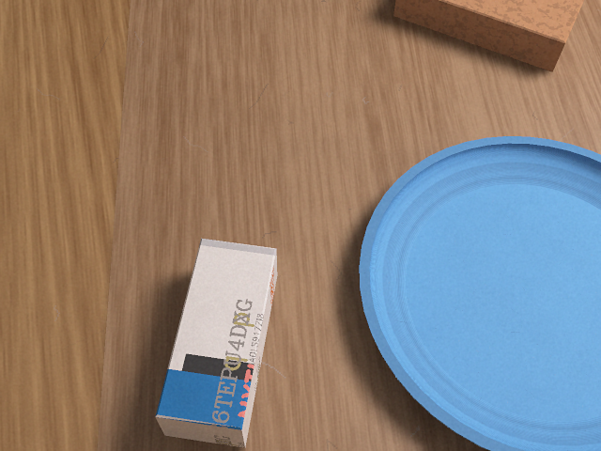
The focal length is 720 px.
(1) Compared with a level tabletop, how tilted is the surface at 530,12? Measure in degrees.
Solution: 0
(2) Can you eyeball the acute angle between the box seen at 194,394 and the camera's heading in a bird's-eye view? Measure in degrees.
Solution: 7
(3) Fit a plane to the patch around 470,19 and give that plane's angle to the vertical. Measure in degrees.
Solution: 0
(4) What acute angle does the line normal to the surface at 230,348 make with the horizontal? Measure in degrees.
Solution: 90
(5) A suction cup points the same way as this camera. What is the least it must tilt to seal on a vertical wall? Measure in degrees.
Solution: 58
